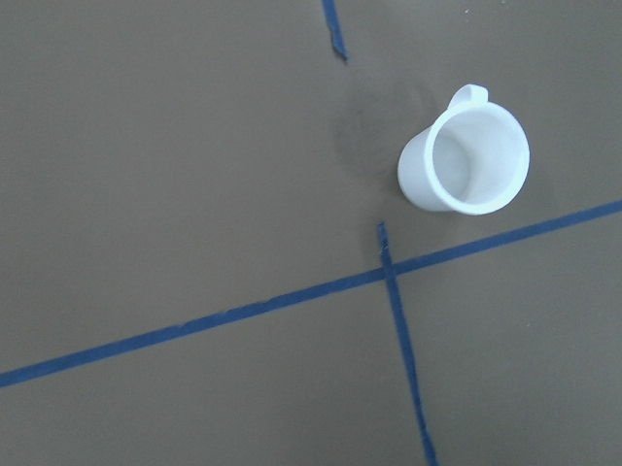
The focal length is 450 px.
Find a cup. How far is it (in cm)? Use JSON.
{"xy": [465, 165], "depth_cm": 37.9}
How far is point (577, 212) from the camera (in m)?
0.400
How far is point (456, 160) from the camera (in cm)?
37.8
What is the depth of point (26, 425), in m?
0.325
